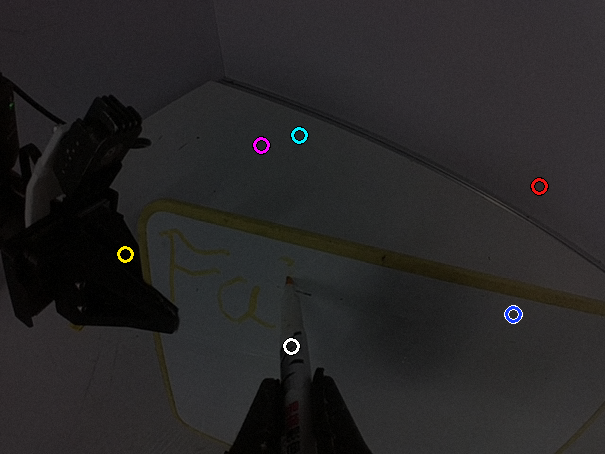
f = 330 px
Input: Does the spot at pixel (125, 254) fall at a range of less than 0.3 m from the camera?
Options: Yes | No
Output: Yes
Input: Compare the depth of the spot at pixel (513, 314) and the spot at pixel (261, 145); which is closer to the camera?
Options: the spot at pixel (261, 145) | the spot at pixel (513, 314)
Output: the spot at pixel (513, 314)
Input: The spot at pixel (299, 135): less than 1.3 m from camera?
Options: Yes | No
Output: Yes
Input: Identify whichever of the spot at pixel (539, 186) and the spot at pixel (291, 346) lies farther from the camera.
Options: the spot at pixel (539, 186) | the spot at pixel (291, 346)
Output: the spot at pixel (539, 186)
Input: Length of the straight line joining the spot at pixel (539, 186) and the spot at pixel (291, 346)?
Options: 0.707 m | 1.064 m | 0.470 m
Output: 0.470 m
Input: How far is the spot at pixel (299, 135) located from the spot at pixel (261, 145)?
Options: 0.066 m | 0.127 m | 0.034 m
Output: 0.066 m
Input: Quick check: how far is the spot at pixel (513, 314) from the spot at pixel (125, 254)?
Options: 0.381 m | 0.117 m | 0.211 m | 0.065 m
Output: 0.211 m
